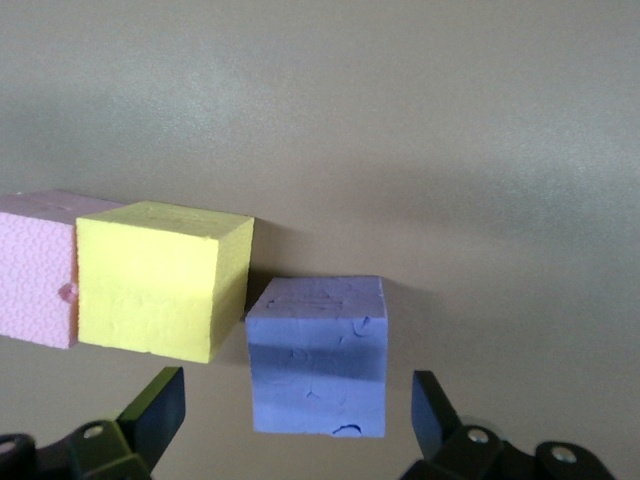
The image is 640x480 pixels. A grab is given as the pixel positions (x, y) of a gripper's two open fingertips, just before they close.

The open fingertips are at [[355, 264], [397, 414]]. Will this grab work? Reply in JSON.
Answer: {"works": true}

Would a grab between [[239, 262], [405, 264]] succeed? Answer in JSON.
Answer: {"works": false, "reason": "slips"}

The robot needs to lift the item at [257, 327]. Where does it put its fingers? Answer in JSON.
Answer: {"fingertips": [[246, 344], [403, 346]]}

